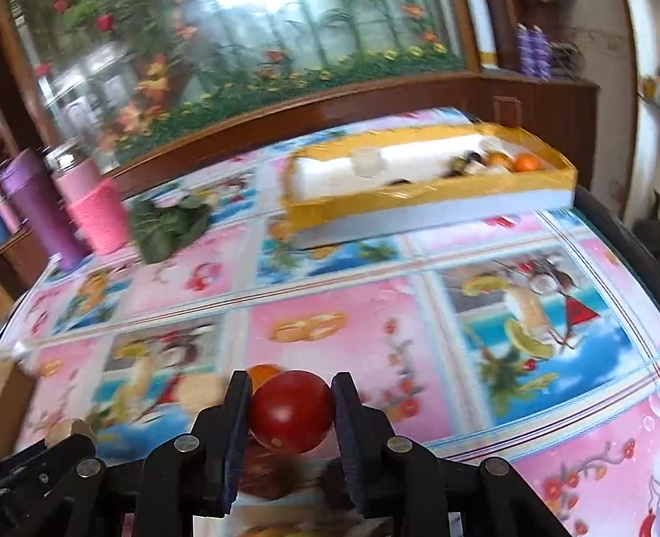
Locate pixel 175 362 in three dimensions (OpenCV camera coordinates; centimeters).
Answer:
(-11.7, 7.1, 22.3)

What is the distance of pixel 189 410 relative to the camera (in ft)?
0.544

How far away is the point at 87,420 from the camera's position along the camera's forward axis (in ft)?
0.620

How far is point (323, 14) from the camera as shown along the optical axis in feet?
3.254

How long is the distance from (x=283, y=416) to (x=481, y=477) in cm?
6.2

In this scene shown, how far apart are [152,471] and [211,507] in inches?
0.61

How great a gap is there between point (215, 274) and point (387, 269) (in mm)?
162

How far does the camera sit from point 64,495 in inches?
1.58

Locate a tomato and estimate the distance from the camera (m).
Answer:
[292,411], 0.096 m

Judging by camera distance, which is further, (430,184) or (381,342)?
(430,184)

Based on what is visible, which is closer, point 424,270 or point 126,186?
point 424,270

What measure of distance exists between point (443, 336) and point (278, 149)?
416 mm

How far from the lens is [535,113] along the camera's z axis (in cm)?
102.6

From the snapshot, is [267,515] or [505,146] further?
[505,146]

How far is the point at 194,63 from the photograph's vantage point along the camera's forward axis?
3.384 ft

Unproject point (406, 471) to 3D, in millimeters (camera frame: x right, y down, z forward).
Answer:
(19, 45, 63)

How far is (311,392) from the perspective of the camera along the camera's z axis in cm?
10.2

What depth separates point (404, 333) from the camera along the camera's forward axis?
0.206m

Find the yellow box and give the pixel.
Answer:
(421,198)
